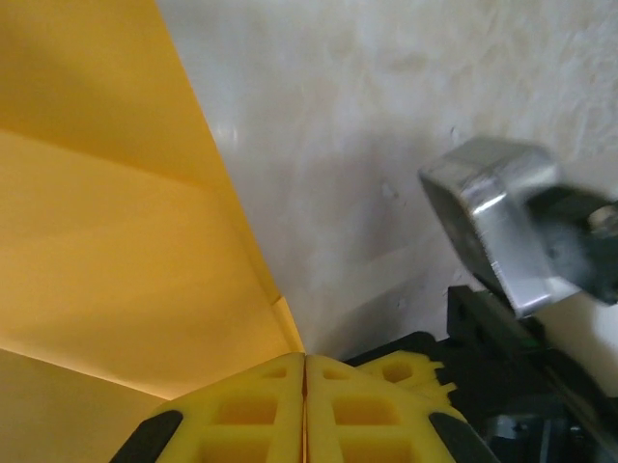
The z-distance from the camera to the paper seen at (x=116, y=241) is 8 cm.
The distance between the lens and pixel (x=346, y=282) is 14 cm.
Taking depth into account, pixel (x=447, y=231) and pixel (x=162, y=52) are 10 cm apart.
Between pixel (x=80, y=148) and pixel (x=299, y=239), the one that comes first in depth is pixel (x=80, y=148).
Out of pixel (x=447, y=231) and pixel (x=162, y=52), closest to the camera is pixel (x=162, y=52).
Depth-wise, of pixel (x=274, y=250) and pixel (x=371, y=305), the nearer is pixel (x=274, y=250).
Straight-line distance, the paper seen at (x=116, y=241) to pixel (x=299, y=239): 5 cm.
